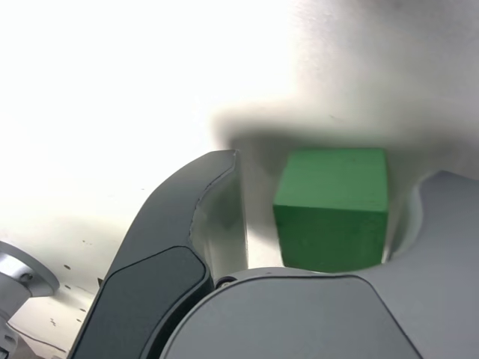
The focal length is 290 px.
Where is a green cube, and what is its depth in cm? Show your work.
Position in the image: (330, 206)
Endpoints: (273, 210), (387, 210)
Span in the image = 387 - 273 = 114 px
Real span ≈ 3.8 cm
Distance = focal length × real span / span in the image = 290 × 3.8 / 114 = 9.7 cm
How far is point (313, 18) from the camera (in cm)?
10.1
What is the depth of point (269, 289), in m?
0.06
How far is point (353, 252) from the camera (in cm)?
10.7
